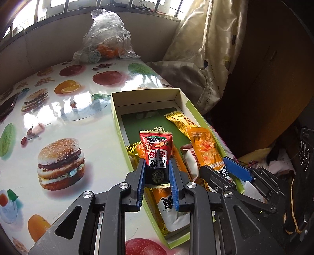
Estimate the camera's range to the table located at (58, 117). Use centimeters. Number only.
17.8
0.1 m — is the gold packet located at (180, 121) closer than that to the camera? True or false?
false
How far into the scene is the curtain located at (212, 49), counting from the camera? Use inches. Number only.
16.5
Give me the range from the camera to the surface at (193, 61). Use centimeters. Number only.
53.6
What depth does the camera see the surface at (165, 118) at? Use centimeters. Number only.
23.4
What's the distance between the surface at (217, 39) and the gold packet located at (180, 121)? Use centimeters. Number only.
51.9
